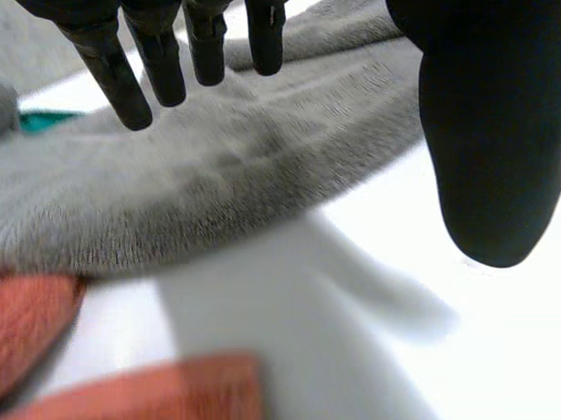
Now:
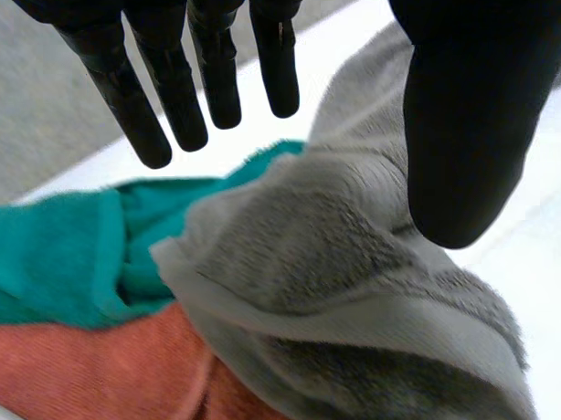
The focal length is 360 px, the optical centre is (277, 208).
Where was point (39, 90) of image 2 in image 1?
out of view
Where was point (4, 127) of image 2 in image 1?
out of view
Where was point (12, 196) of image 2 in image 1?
out of view
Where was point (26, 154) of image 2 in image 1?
out of view
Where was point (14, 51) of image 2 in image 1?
out of view
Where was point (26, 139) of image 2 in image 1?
out of view
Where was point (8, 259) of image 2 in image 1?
out of view
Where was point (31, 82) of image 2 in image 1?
out of view
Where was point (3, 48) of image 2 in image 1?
out of view
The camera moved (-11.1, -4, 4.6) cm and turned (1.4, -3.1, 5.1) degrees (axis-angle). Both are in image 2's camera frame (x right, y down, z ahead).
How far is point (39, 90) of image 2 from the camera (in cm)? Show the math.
Match in image 1: out of view, so can't triangulate
Estimated depth ≈ 49.0 cm
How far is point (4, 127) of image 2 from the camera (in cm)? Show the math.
Match in image 1: out of view, so can't triangulate
Estimated depth ≈ 49.5 cm
